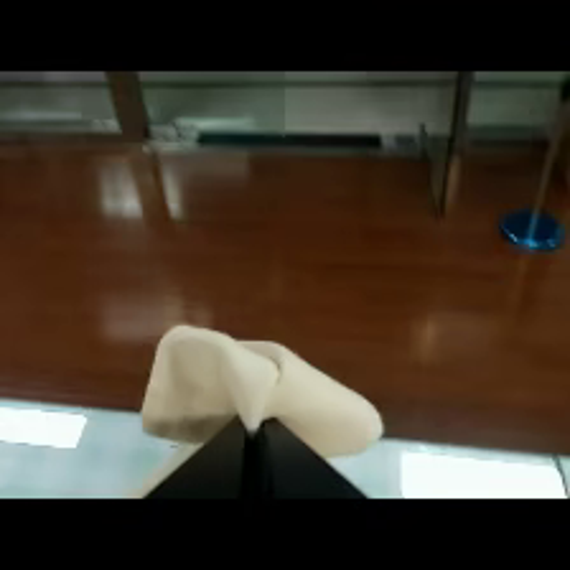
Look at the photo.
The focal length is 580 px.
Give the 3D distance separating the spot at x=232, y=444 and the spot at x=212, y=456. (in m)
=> roughly 0.012 meters
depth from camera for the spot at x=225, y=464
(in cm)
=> roughly 15.1 centimeters
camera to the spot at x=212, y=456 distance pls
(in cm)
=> roughly 15.5 centimeters
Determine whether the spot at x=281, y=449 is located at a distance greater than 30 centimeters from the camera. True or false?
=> false
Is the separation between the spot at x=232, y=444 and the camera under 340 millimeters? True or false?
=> true
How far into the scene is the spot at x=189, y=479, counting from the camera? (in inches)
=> roughly 5.5 inches
